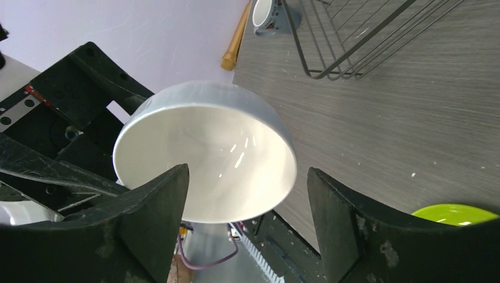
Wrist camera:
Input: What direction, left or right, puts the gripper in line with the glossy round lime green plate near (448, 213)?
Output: Looks like right.
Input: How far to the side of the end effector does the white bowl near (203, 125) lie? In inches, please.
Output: Roughly 1.2 in left.
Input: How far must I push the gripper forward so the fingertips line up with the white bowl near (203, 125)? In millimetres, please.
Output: Something like 45 mm.
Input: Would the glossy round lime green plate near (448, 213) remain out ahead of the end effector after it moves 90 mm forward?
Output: No.
